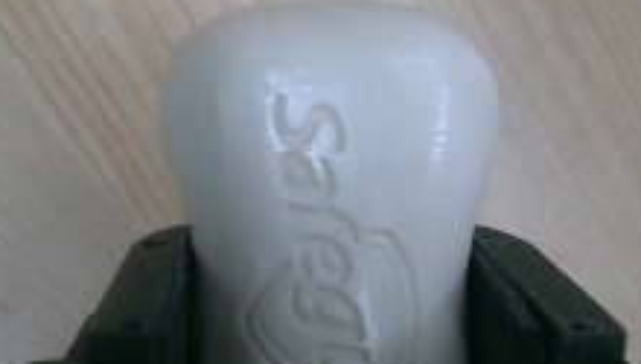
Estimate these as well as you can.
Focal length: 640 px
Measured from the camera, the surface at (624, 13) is 16.0 centimeters away.
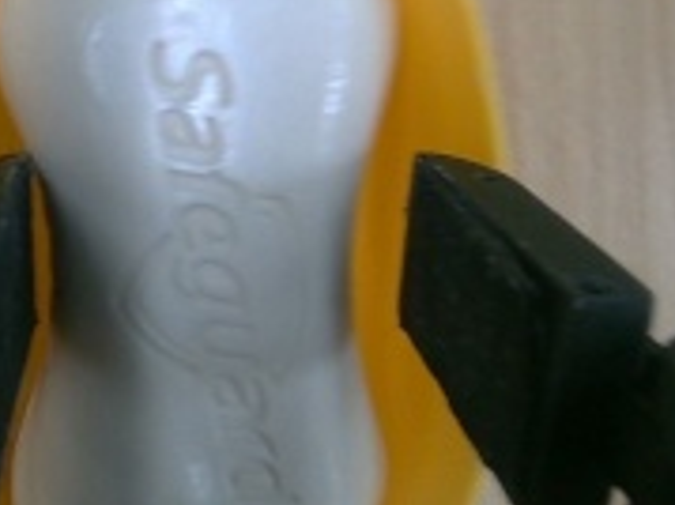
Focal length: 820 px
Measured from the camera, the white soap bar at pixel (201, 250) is 8.5 centimeters away.
